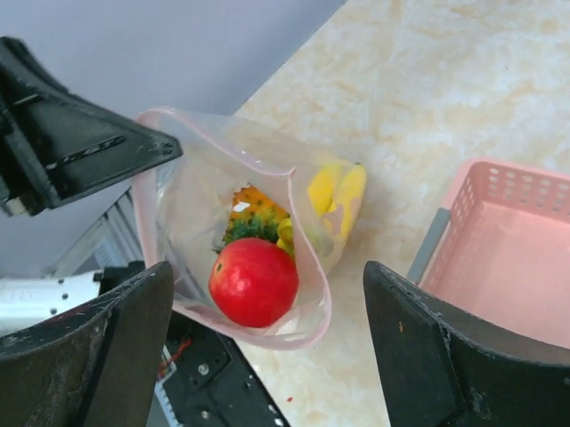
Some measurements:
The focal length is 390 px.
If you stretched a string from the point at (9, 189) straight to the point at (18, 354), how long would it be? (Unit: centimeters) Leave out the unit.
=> 18.8
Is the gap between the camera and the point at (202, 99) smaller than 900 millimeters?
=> yes
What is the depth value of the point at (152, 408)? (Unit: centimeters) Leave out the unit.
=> 51.2
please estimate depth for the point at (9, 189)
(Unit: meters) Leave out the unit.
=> 0.210
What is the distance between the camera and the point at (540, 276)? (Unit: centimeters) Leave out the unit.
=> 39.2
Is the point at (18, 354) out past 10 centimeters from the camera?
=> no
